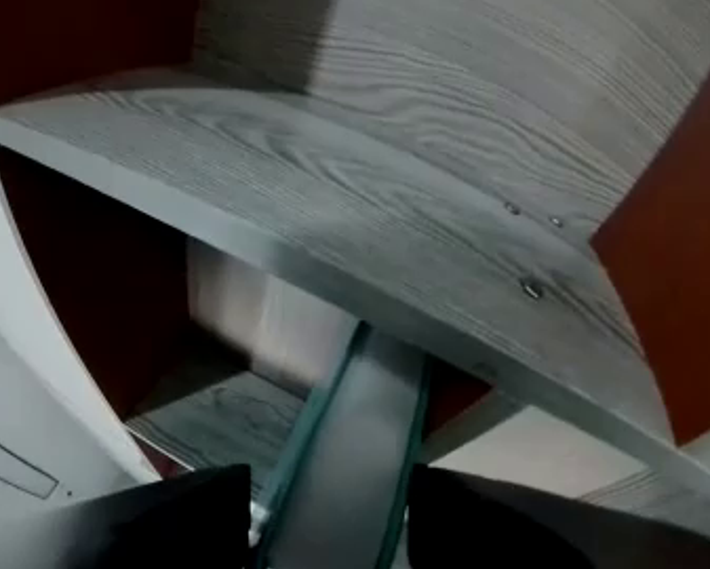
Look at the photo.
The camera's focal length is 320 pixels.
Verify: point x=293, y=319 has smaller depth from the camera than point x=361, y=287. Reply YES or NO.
NO
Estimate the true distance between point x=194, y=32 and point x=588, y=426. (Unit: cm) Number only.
26.4
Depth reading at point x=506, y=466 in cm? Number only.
32.1
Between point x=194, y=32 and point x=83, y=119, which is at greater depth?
point x=194, y=32
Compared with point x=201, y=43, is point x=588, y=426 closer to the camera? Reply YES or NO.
YES
